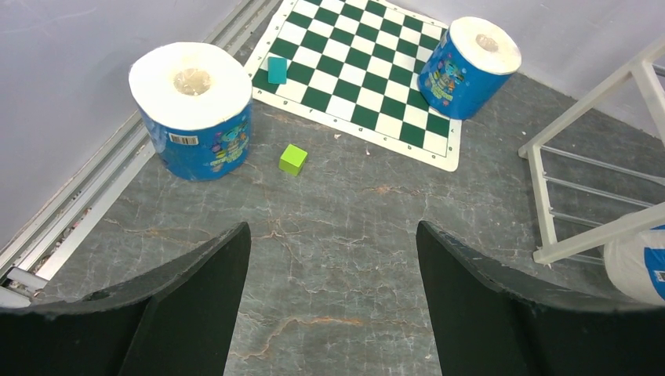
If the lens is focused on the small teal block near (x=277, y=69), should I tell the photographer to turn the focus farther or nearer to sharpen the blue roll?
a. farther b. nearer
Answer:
b. nearer
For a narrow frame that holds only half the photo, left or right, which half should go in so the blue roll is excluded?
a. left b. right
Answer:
b. right
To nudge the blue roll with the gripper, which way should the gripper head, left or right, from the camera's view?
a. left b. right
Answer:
a. left
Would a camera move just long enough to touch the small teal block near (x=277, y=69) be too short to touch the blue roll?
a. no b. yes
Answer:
a. no
